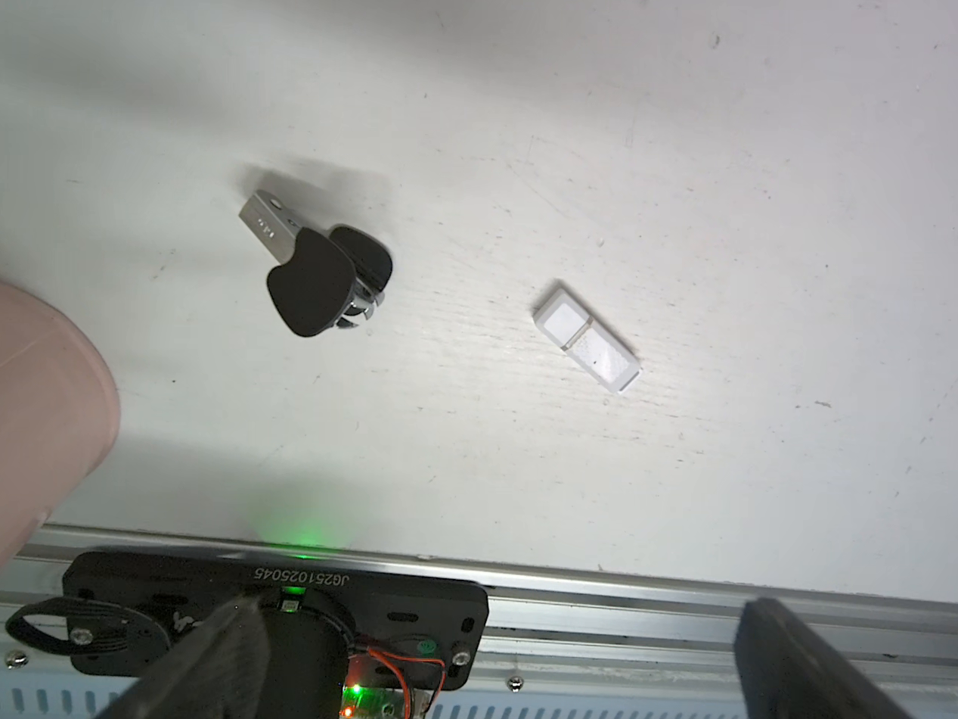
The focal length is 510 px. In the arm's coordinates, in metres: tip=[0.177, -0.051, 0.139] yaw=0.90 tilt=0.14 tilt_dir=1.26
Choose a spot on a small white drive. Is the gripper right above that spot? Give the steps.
Small white drive: pixel (585, 337)
Going straight down, the gripper lands at: (466, 331)
Error right in the picture ≈ 0.050 m
Error up in the picture ≈ -0.004 m
Picture right, in the arm's axes = (cos(yaw), sin(yaw)) = (cos(0.90), sin(0.90)) = (0.622, 0.783)
Picture up, in the arm's axes = (-sin(yaw), cos(yaw)) = (-0.783, 0.622)
Move = error right × picture right + error up × picture up = 0.050 × (0.622, 0.783) + (-0.004) × (-0.783, 0.622) = (0.034, 0.037) m
New position = tip + move = (0.177, -0.051) + (0.034, 0.037) = (0.211, -0.014) m
Length of the move = √(0.034² + 0.037²) = 0.050 m
Lined up (within 0.02 m)? 0.050 ≥ 0.02, so no
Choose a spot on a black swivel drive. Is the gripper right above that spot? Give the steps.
Black swivel drive: pixel (322, 275)
Going straight down, the gripper lands at: (466, 331)
Error right in the picture ≈ -0.046 m
Error up in the picture ≈ 0.036 m
Picture right, in the arm's axes = (cos(yaw), sin(yaw)) = (cos(0.90), sin(0.90)) = (0.622, 0.783)
Picture up, in the arm's axes = (-sin(yaw), cos(yaw)) = (-0.783, 0.622)
Move = error right × picture right + error up × picture up = -0.046 × (0.622, 0.783) + 0.036 × (-0.783, 0.622) = (-0.057, -0.014) m
New position = tip + move = (0.177, -0.051) + (-0.057, -0.014) = (0.120, -0.065) m
Length of the move = √((-0.057)² + (-0.014)²) = 0.059 m
Lined up (within 0.02 m)? 0.059 ≥ 0.02, so no
